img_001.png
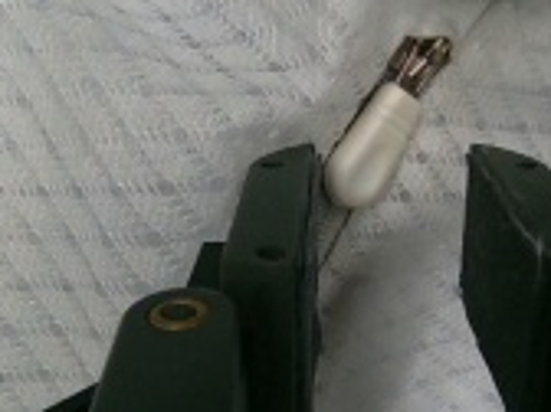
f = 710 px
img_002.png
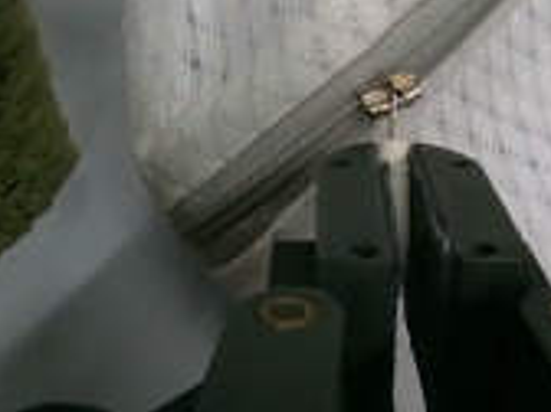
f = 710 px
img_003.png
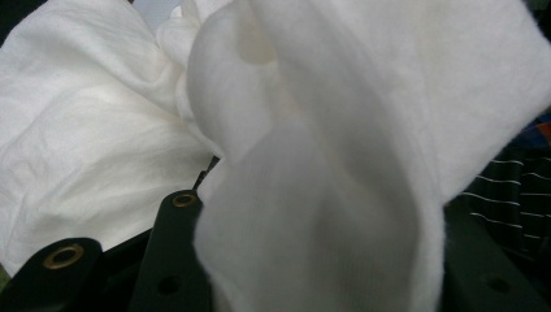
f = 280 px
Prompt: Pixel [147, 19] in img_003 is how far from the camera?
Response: Roughly 49.3 cm

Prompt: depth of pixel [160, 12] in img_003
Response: Roughly 49.5 cm

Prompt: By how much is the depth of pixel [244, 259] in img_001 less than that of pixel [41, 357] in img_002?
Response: 5.7 cm

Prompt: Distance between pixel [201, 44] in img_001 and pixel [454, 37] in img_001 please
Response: Roughly 4.5 cm

